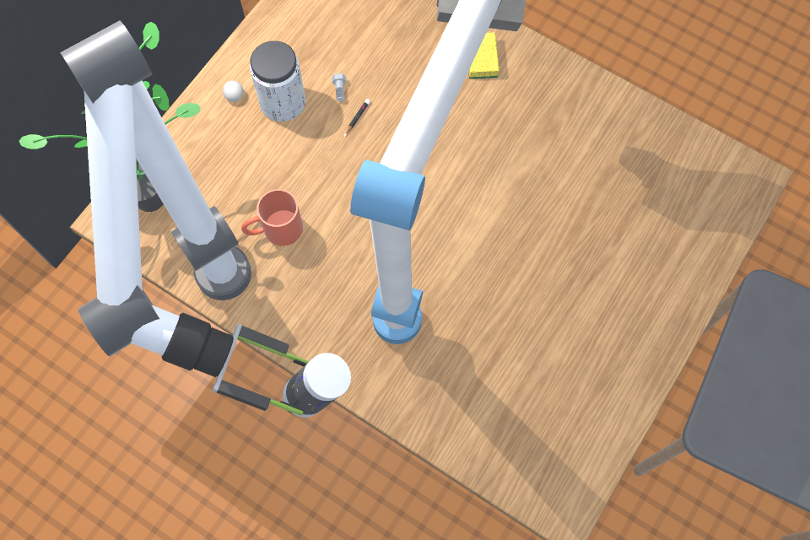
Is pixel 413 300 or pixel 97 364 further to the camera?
pixel 97 364

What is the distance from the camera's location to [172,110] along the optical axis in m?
1.824

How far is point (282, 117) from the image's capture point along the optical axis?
179.6 cm

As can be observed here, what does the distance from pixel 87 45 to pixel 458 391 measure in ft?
2.773

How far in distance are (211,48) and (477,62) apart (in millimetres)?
1024

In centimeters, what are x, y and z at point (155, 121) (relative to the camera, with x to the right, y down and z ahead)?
(-33.3, -19.9, 125.5)

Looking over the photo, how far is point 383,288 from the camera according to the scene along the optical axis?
142.7cm

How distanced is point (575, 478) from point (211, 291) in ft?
2.329

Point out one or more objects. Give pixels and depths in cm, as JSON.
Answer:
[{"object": "ball", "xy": [233, 90], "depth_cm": 179.7}, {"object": "bottle", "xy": [317, 384], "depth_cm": 124.2}]

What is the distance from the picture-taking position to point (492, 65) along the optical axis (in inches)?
72.03

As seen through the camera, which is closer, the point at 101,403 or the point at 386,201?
the point at 386,201

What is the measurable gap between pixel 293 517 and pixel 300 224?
88.4 cm

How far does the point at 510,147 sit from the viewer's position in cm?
180.0

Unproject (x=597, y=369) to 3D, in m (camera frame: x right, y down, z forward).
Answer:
(0.340, 0.175, 1.652)

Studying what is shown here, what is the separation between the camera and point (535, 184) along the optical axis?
1.774 metres

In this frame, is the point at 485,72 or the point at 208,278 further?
the point at 485,72

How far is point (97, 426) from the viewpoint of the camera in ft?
7.677

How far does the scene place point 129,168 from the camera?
3.900 feet
